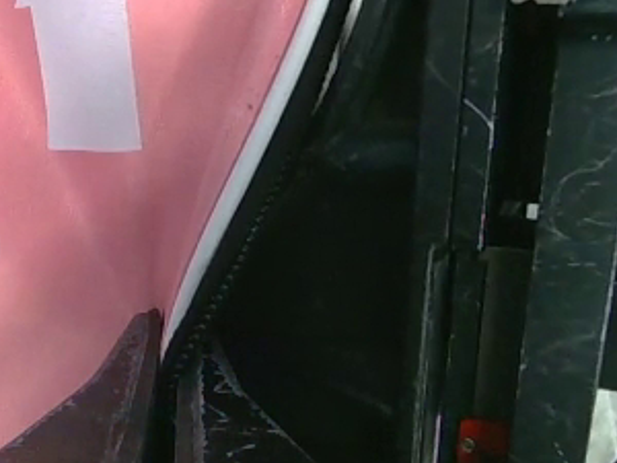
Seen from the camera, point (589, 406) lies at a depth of 11.1 centimetres.
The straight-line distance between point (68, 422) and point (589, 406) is 6.8 centimetres.
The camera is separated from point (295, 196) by 13.4 centimetres.
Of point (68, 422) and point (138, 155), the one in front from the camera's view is point (68, 422).
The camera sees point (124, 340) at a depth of 12.8 centimetres.
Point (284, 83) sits 12.7 centimetres from the camera.
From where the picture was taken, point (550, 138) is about 10.7 centimetres away.
